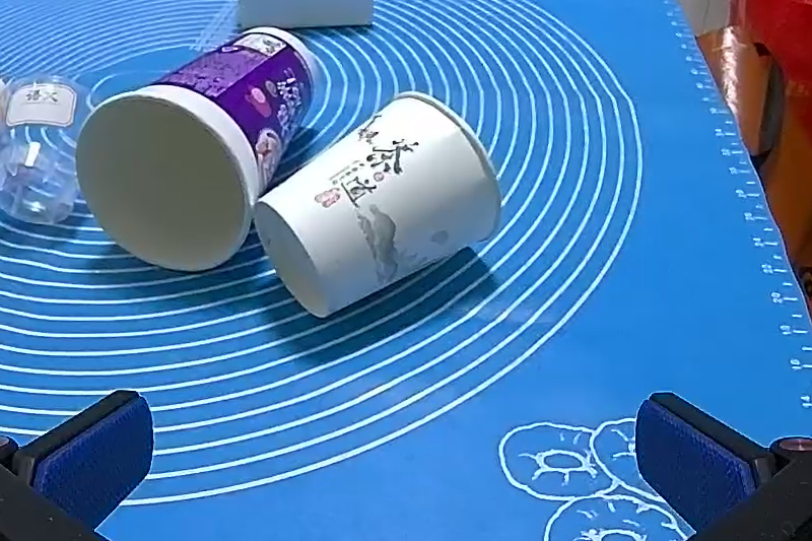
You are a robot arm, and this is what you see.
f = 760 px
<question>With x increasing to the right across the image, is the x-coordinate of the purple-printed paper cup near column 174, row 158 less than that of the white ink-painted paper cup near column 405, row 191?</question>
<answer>yes</answer>
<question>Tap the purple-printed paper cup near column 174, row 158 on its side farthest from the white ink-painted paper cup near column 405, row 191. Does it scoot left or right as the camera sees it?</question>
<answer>right</answer>
